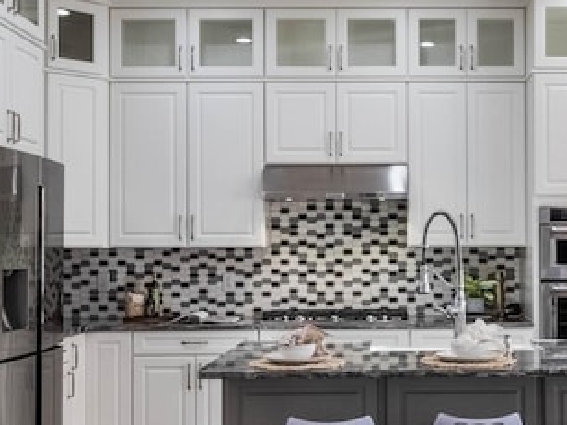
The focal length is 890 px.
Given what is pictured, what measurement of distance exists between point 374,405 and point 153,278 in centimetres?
284

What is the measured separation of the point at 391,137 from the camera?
5471 mm

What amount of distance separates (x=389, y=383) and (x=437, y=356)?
234mm

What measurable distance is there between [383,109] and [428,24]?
602mm

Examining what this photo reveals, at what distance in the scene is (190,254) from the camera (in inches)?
234

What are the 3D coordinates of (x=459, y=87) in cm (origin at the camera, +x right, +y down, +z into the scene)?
(108, -77, 544)

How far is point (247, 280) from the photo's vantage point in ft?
19.4

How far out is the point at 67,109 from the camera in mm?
5495

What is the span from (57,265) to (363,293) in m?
2.05

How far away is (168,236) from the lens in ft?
18.4

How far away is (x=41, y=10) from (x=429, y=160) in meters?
2.36

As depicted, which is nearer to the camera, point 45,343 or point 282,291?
point 45,343

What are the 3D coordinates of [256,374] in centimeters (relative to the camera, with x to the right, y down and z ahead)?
(-9, 58, 321)

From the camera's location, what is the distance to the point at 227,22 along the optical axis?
18.6 ft

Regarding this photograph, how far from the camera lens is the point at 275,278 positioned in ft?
19.3

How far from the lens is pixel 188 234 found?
18.4 ft

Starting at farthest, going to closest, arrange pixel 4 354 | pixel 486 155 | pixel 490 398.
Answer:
pixel 486 155 > pixel 4 354 > pixel 490 398

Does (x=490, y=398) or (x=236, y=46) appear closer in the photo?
(x=490, y=398)

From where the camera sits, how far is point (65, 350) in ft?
16.7

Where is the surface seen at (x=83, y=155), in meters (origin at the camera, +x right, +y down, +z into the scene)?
(-1.19, -0.34, 5.55)

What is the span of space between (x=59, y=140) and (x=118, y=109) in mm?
413

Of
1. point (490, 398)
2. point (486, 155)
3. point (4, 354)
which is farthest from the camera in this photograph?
point (486, 155)

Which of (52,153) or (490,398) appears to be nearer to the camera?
(490,398)
